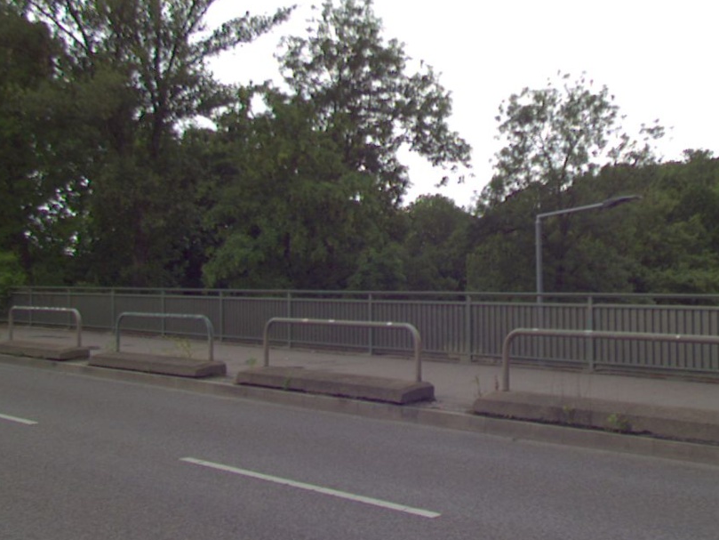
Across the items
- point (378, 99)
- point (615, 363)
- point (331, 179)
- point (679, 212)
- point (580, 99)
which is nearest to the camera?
point (615, 363)

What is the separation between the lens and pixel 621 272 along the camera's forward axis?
36576mm

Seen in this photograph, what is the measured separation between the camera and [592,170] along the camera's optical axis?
1451 inches

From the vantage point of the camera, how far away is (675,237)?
5361 centimetres

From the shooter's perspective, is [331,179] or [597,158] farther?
[597,158]

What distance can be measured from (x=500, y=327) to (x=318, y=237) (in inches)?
583

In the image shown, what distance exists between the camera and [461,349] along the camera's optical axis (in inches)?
618

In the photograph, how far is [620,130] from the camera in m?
38.0

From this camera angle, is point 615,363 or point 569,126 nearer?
point 615,363

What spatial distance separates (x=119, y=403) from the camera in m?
12.8

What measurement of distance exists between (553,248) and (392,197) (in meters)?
7.78

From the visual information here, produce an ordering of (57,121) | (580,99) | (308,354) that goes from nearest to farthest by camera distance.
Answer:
1. (308,354)
2. (57,121)
3. (580,99)

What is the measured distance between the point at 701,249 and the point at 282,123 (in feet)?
127

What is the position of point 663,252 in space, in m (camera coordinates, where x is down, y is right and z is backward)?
(-1.06, 18.61, -52.91)

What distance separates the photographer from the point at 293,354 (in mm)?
18912

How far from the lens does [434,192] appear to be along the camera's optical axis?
36.8 meters

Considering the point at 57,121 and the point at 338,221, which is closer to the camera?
the point at 57,121

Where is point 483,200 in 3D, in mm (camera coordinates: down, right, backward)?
(-2939, 5421, -38208)

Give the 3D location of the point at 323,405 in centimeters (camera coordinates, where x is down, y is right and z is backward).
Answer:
(169, -44, -1149)

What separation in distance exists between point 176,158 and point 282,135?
4.72 m

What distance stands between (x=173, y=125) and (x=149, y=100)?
1.32m

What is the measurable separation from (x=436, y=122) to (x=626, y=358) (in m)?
22.4

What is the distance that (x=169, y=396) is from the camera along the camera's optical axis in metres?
13.7
